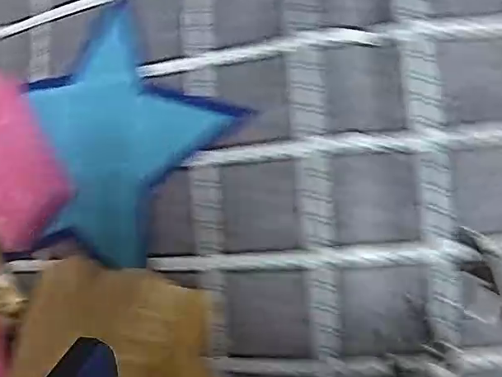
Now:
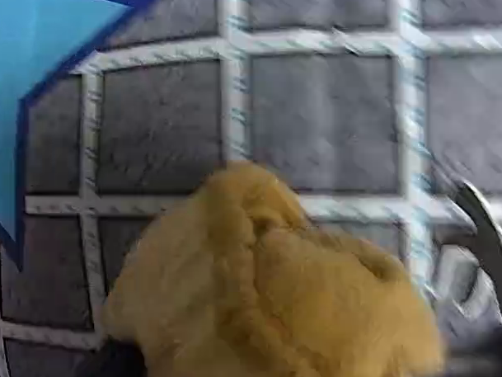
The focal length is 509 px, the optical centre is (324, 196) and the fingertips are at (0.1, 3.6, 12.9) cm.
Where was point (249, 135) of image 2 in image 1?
[320, 207]
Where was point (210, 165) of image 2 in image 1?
[294, 230]
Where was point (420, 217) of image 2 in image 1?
[443, 257]
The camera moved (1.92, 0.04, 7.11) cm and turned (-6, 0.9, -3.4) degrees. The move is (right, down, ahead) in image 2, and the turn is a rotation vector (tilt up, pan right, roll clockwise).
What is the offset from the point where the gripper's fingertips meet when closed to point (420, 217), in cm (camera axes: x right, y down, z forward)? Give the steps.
Match in image 1: (443, 257)
Lens distortion: too large to triangulate
Estimated depth ≈ 14.5 cm
Right of the camera = (x − centre x) × depth ÷ focal length = (420 − 324) × 14.5 ÷ 509 = 2.7 cm
Down from the camera = (y − centre y) × depth ÷ focal length = (217 − 196) × 14.5 ÷ 509 = 0.6 cm
From the fingertips = (right, down, depth) − fingertips = (2.7, 0.6, 14.5) − (0.1, 3.6, 12.9) = (2.6, -3.0, 1.6) cm
Between the fingers? no
